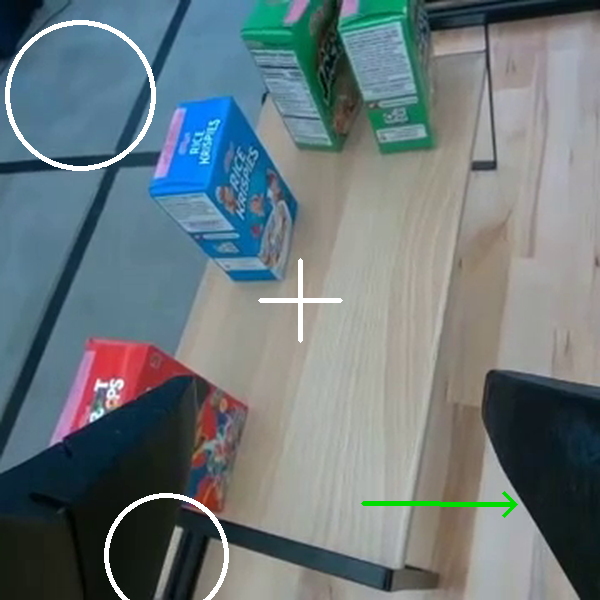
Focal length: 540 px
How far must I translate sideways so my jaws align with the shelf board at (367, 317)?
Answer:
Right by 4.3 centimetres.
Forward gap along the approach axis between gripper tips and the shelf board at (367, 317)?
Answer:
25.4 centimetres.
